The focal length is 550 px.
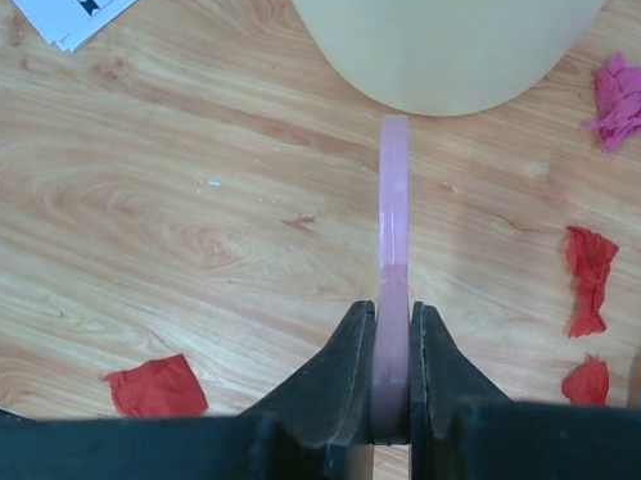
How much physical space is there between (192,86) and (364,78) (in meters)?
0.15

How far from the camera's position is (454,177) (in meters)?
0.40

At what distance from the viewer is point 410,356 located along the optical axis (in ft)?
0.34

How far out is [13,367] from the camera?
44.2cm

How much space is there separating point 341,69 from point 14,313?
1.008 feet

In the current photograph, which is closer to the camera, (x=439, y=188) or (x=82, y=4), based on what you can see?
(x=439, y=188)

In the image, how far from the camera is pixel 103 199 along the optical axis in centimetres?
44.6

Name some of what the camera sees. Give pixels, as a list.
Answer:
- pink brush (393,241)

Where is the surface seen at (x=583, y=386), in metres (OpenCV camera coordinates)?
(0.185, 0.103, 0.364)

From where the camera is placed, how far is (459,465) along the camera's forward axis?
0.03 metres

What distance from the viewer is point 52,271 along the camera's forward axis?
17.57 inches

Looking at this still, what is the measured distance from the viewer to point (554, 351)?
0.38 metres

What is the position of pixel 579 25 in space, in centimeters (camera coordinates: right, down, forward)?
(14.8, -12.3, 29.9)

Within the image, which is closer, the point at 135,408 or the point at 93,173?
the point at 135,408

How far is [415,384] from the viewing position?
0.09 meters

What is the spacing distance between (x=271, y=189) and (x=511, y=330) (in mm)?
206

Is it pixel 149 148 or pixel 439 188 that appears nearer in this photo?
pixel 439 188

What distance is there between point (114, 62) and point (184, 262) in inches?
6.69
